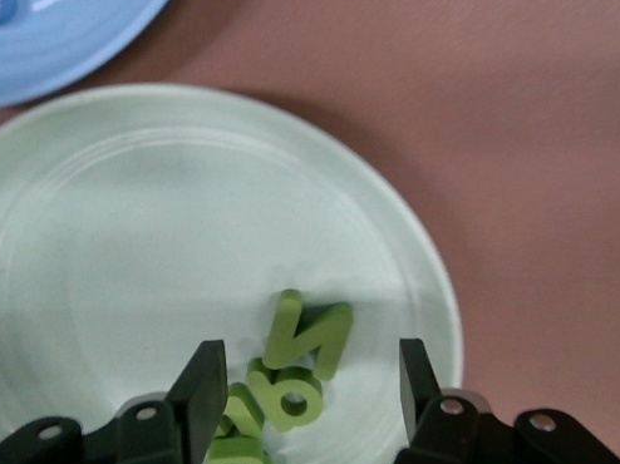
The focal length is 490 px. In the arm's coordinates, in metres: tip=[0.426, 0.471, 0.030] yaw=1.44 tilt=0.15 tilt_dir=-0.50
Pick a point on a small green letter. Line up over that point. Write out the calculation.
Small green letter: at (236, 459)
Going straight down, the gripper lands at: (317, 327)
Error right in the picture ≈ -0.033 m
Error up in the picture ≈ -0.056 m
Picture right, in the arm's axes = (cos(yaw), sin(yaw)) = (cos(1.44), sin(1.44)) = (0.130, 0.991)
Picture up, in the arm's axes = (-sin(yaw), cos(yaw)) = (-0.991, 0.130)
Move = error right · picture right + error up · picture up = -0.033 · (0.130, 0.991) + (-0.056) · (-0.991, 0.130) = (0.051, -0.040) m
New position = tip + move = (0.426, 0.471) + (0.051, -0.040) = (0.477, 0.431) m
Length of the move = √(0.051² + (-0.040)²) = 0.065 m
Already lined up (within 0.02 m)? 0.065 ≥ 0.02, so no
